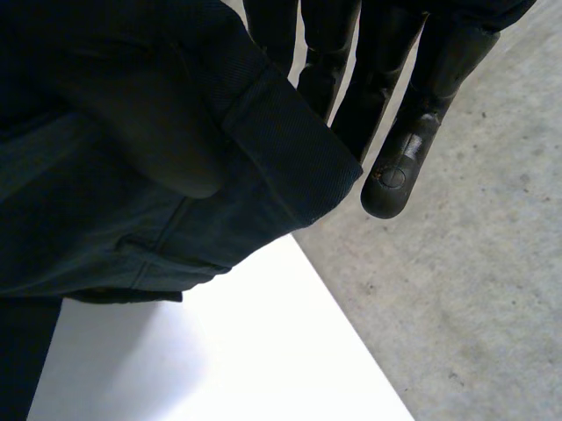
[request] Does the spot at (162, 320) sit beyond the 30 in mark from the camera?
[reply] No.
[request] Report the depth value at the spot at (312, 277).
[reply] 27.1 in.
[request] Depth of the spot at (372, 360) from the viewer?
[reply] 25.8 in.
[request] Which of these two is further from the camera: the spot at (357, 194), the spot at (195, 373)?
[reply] The spot at (357, 194).
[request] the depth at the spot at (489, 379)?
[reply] 22.8 in.
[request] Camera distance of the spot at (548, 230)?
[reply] 21.7 in.
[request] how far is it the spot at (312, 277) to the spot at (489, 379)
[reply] 13.6 in.
